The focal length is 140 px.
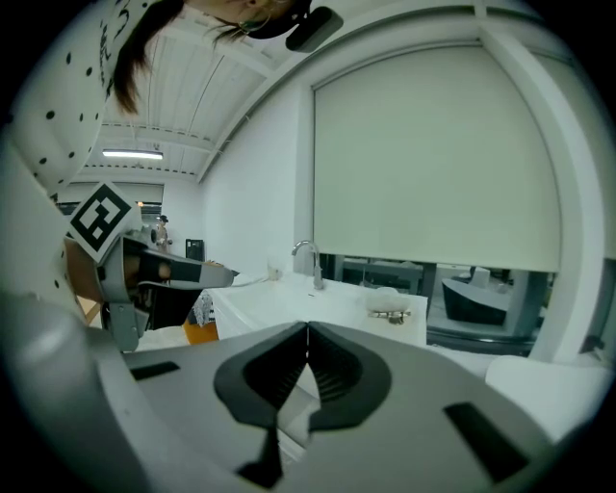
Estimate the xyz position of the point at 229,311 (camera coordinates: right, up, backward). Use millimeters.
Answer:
(-301, -238, -478)

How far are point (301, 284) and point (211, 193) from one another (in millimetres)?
2786

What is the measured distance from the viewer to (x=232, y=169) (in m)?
1.705

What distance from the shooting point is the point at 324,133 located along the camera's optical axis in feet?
3.188

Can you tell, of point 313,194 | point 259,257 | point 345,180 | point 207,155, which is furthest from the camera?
point 207,155

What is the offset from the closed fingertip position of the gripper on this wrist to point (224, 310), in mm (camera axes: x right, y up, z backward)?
(-343, -204, -413)

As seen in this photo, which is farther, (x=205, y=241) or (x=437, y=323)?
(x=205, y=241)

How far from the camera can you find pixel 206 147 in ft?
6.856

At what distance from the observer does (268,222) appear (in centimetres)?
114.7

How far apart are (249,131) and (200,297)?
189.5cm

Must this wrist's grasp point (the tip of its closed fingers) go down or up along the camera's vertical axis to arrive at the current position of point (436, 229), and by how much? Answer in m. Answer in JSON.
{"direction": "up", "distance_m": 0.143}

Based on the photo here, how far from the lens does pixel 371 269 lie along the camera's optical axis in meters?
1.371

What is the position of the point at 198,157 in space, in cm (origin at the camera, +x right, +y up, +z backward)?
(-246.1, 200.1, -244.2)

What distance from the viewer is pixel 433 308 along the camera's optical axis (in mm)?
1007

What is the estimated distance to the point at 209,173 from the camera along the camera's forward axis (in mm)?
2678

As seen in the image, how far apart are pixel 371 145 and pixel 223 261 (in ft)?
7.030

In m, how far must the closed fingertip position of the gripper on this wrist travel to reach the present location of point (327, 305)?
0.568

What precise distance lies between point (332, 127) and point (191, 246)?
3.427 m

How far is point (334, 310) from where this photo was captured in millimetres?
584

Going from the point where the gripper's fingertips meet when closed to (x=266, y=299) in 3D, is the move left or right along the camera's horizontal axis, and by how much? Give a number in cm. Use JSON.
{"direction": "left", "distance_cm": 22.1}

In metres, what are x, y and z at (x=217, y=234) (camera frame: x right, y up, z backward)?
(-1.493, 0.216, -2.098)

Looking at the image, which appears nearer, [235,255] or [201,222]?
[235,255]

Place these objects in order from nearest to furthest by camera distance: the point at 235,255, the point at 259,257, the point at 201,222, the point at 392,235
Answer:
the point at 392,235 → the point at 259,257 → the point at 235,255 → the point at 201,222

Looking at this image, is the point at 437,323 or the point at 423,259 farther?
the point at 437,323

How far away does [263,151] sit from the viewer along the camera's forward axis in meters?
1.207

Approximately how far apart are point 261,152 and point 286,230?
2.908ft

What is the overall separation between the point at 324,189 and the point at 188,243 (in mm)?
3250
